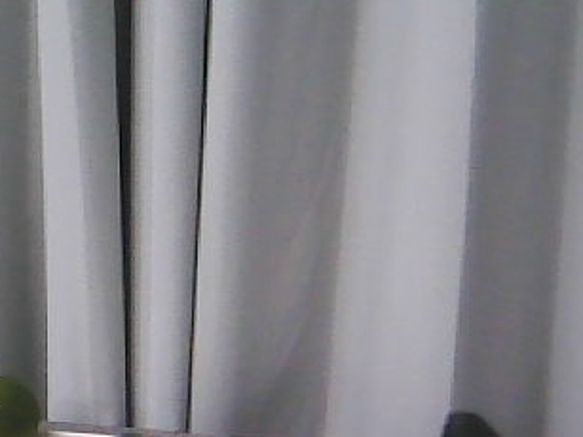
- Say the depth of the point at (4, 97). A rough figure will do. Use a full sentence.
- From the lens, the point at (4, 97) is about 32 inches away.
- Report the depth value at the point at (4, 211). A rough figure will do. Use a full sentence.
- The point at (4, 211) has a depth from the camera of 33 inches.
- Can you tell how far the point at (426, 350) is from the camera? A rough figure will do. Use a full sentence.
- Seen from the camera, the point at (426, 350) lies at a depth of 30 inches.
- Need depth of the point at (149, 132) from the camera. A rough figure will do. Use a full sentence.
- The picture puts the point at (149, 132) at a depth of 30 inches.
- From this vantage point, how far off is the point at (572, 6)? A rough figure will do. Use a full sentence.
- Judging by eye, the point at (572, 6) is 28 inches from the camera.
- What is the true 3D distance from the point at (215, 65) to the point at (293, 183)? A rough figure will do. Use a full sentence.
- Taking depth into account, the point at (215, 65) and the point at (293, 183) are 5 inches apart.
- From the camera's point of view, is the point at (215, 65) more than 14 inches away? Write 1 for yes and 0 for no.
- 1
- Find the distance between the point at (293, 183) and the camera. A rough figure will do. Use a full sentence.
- The camera's distance to the point at (293, 183) comes out to 30 inches.
